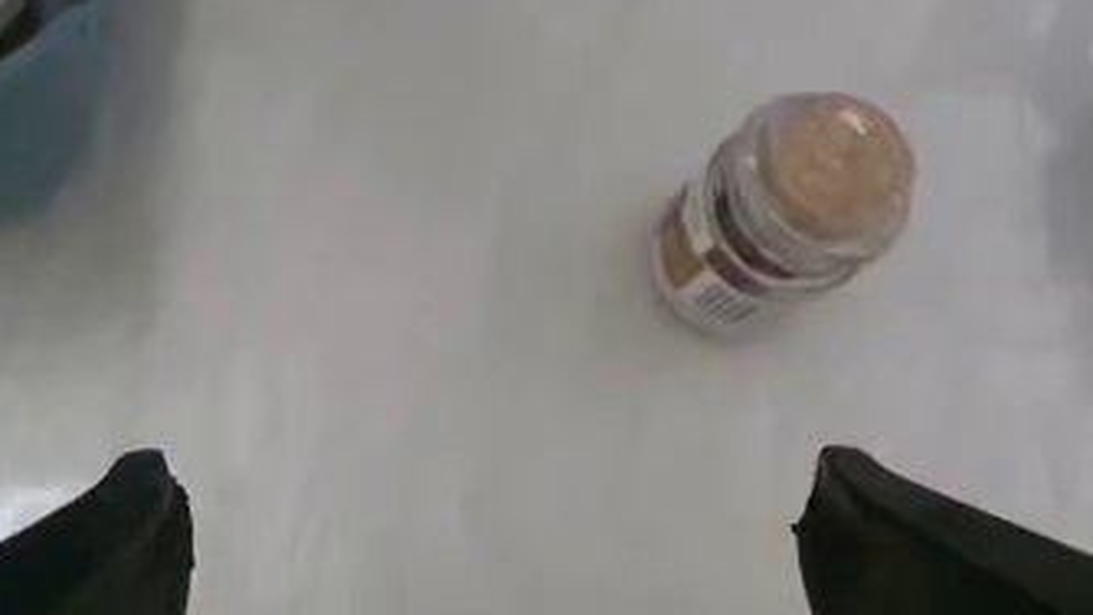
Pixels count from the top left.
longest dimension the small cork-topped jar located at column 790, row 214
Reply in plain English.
close to 6.1 centimeters
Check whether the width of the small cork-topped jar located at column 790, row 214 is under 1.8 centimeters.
no
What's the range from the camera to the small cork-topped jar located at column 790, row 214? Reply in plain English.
The camera is 20.8 centimeters from the small cork-topped jar located at column 790, row 214.
